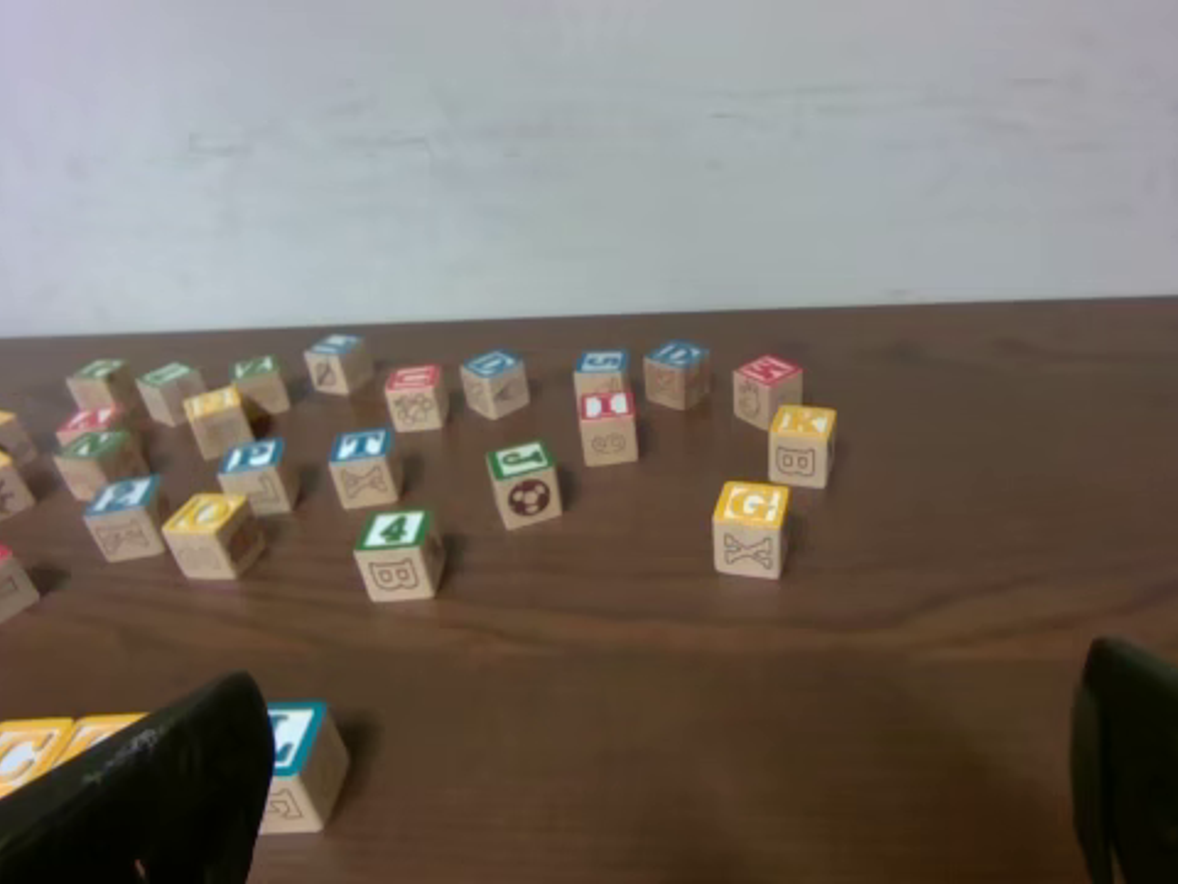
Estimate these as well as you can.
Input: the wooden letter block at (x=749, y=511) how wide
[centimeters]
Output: Width-wise, the wooden letter block at (x=749, y=511) comes in at 3.1 cm.
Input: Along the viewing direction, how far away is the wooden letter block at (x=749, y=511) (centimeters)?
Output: From the lens, the wooden letter block at (x=749, y=511) is about 34.6 cm away.
